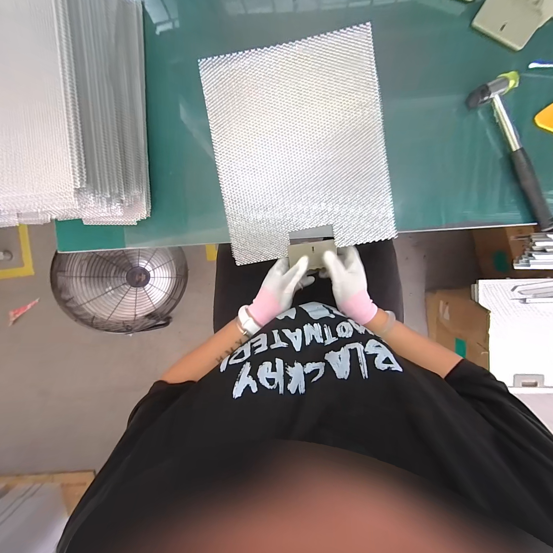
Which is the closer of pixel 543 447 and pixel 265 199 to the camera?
pixel 543 447

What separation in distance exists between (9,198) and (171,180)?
0.763 m

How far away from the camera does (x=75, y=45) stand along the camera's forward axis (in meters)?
0.280

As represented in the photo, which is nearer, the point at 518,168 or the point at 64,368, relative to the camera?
the point at 518,168

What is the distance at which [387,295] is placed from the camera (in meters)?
0.567

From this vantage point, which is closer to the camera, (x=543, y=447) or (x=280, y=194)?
(x=543, y=447)

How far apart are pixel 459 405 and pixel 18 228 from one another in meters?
1.711

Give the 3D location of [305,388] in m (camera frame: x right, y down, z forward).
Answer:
(0.033, 0.128, 0.273)

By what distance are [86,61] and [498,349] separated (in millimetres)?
1457

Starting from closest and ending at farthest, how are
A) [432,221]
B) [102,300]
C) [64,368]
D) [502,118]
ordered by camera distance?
[502,118] < [102,300] < [432,221] < [64,368]

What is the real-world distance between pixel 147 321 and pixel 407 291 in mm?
1154

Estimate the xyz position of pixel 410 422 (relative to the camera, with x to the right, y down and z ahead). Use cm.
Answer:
(12.5, 13.5, 22.2)

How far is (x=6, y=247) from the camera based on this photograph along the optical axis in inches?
44.90

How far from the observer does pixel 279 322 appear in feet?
1.184

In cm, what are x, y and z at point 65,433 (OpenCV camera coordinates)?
(-129.5, 96.2, 146.1)

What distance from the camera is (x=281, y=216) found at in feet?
1.339

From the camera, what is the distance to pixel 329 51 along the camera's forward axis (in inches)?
14.81

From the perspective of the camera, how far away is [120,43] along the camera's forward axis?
35.0cm

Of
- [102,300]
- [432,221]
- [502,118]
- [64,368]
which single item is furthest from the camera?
[64,368]

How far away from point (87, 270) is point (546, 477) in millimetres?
1064

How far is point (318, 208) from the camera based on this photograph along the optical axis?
405 mm

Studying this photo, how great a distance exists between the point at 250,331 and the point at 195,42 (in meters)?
1.018

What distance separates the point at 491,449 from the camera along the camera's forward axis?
20.0 centimetres
